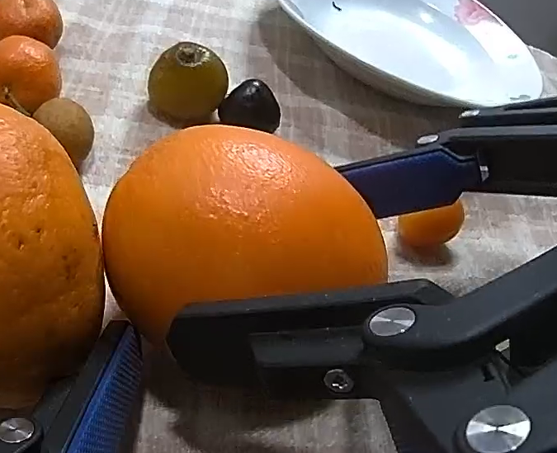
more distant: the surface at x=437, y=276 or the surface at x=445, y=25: The surface at x=445, y=25.
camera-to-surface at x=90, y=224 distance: 10.3 cm.
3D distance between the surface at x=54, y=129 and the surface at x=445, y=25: 27.0 cm.
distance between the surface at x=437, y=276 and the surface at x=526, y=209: 8.4 cm.
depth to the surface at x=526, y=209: 23.6 cm.
